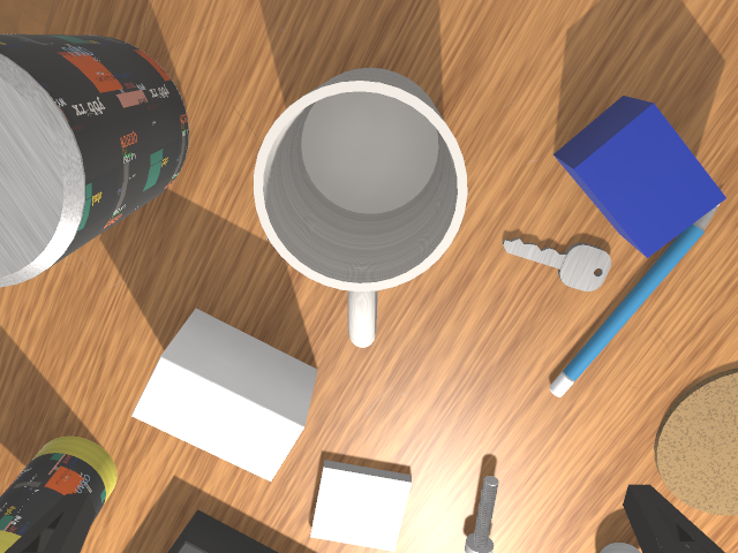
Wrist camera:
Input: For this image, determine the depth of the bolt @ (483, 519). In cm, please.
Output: Roughly 33.9cm.
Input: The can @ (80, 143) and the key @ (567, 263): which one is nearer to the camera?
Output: The can.
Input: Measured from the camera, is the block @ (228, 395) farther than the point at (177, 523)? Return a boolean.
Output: False
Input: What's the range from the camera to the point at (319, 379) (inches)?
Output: Roughly 12.8in.
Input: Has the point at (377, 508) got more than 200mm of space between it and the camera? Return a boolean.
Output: True
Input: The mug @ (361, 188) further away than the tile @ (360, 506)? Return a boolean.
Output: False
